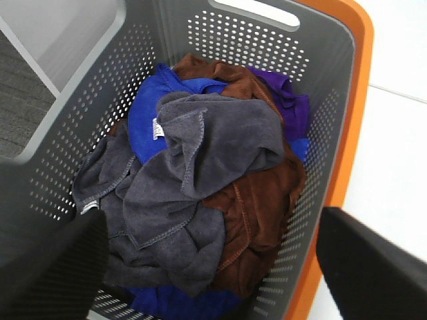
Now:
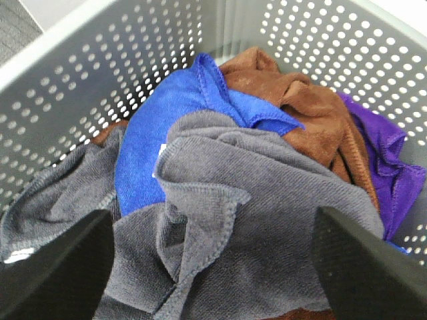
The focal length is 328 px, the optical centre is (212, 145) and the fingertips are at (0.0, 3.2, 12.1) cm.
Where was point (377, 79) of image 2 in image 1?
[268, 53]
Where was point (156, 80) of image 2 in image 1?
[135, 88]
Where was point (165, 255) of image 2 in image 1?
[175, 170]
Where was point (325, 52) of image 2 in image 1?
[230, 44]
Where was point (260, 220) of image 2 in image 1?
[218, 133]
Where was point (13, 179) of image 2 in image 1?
[69, 168]
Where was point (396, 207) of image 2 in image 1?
[299, 122]
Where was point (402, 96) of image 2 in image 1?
[284, 59]
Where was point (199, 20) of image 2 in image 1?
[151, 45]
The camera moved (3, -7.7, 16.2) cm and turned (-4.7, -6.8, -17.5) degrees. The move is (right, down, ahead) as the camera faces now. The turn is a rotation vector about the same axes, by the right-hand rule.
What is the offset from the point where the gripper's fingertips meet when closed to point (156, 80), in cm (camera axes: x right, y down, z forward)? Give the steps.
Same point in image 1: (135, 88)
Lens distortion: small
Corrected for the turn = (135, 88) rotated by (4.7, 6.8, 17.5) degrees = (198, 47)
Parallax in x = 198 - 156 = 42 px
Pixels from centre = 198 - 212 = -14 px
Depth = (focal length * move right - pixels from centre * move ahead) / parallax = (328 * 3 - (-14) * 16.2) / 42 = (984 - (-226.8)) / 42 = 1210.8 / 42 = 28.8 cm
Right of the camera = (x - centre x) * depth / focal length = (156 - 212) * 28.8 / 328 = -4.9 cm
Down from the camera = (y - centre y) * depth / focal length = (80 - 145) * 28.8 / 328 = -5.7 cm
Offset = (right, down, depth) - fingertips = (-4.9, -5.7, 28.8) - (0.0, 3.2, 12.1) = (-4.9, -8.9, 16.7) cm
Would closing now pinch that exact spot? no
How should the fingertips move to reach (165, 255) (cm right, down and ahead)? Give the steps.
Same point in image 1: (175, 170)
Lens distortion: small
Corrected for the turn = (175, 170) rotated by (4.7, 6.8, 17.5) degrees = (212, 137)
Parallax in y = 137 - 255 = -118 px
Pixels from centre = 137 - 145 = -8 px
Depth = (focal length * move down - pixels from centre * move ahead) / parallax = (328 * (-7.7) - (-8) * 16.2) / (-118) = (-2525.6 - (-129.6)) / (-118) = -2396 / (-118) = 20.3 cm
Right of the camera = (x - centre x) * depth / focal length = (165 - 212) * 20.3 / 328 = -2.9 cm
Down from the camera = (y - centre y) * depth / focal length = (255 - 145) * 20.3 / 328 = 6.8 cm
Offset = (right, down, depth) - fingertips = (-2.9, 6.8, 20.3) - (0.0, 3.2, 12.1) = (-2.9, 3.6, 8.2) cm
Would closing now pinch that exact spot? no
